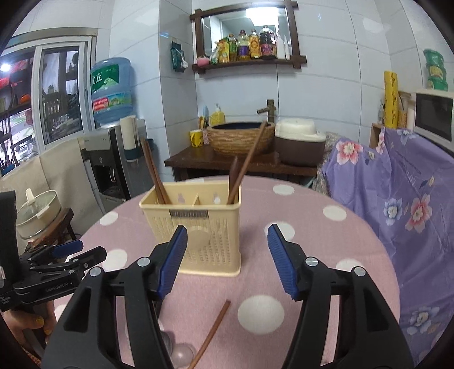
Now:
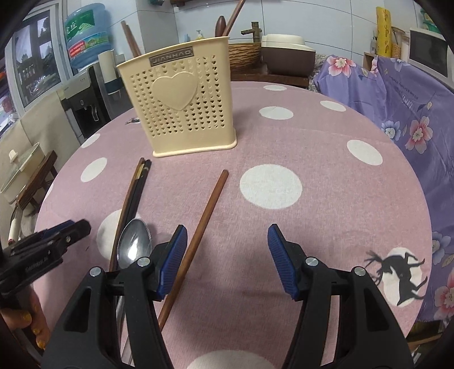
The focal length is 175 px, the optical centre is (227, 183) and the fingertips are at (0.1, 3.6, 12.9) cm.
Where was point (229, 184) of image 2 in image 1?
[230, 311]
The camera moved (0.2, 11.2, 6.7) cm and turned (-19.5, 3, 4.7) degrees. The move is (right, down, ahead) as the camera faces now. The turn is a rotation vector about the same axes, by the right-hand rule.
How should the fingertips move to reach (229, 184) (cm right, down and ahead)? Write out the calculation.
Match in image 1: (230, 311)
Lens distortion: too large to triangulate
Depth ≈ 20.0 cm
Right of the camera = (x − centre x) × depth ÷ focal length = (229 − 227) × 20.0 ÷ 175 = 0.2 cm
Down from the camera = (y − centre y) × depth ÷ focal length = (184 − 183) × 20.0 ÷ 175 = 0.1 cm
From the fingertips = (right, down, depth) − fingertips = (0.2, 0.1, 20.0) − (0.1, 3.6, 12.9) = (0.1, -3.5, 7.1) cm
Would the fingertips close on that exact spot? no
